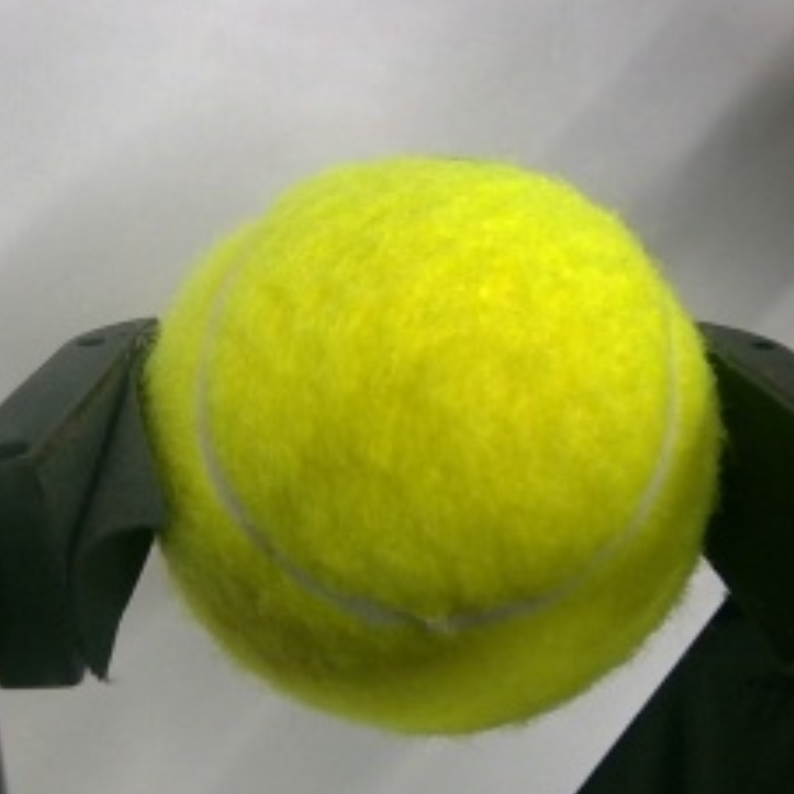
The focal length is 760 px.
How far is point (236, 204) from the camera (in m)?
0.159
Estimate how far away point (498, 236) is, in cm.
6.7
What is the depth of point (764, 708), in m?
0.260
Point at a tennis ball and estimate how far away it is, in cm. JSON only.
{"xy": [428, 390], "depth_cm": 6.2}
